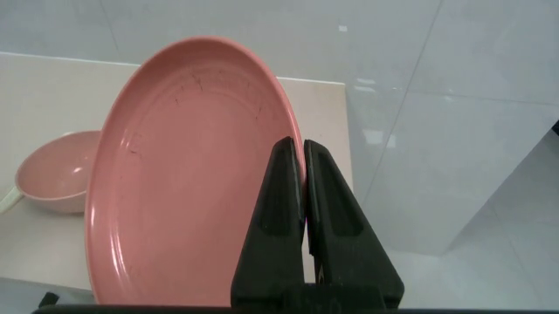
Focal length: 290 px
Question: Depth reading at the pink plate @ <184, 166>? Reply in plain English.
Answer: Seen from the camera, the pink plate @ <184, 166> lies at a depth of 17.3 cm.

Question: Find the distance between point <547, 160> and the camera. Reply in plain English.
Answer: The camera's distance to point <547, 160> comes out to 171.0 cm.

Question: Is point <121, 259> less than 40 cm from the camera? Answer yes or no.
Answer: yes

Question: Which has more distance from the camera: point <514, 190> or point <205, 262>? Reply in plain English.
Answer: Comparing point <514, 190> and point <205, 262>, the more distant object is point <514, 190>.

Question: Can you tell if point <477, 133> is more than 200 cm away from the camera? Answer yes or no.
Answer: no

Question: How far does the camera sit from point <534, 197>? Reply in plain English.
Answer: The picture puts point <534, 197> at a depth of 152.5 cm.

